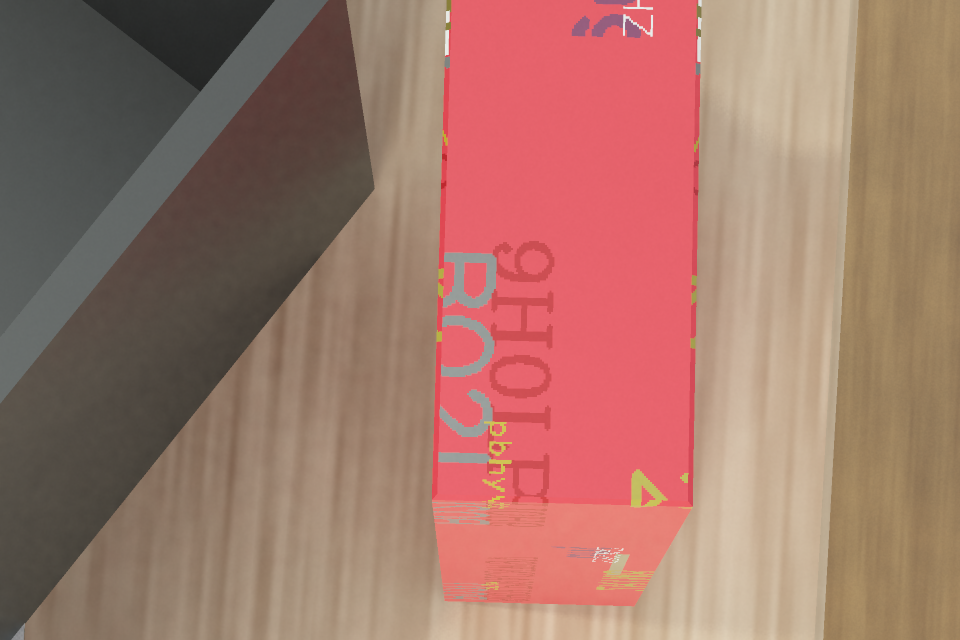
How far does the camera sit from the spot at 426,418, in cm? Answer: About 71.4 cm.
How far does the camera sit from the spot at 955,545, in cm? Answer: About 137.8 cm.
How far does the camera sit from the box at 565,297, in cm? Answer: About 51.8 cm.
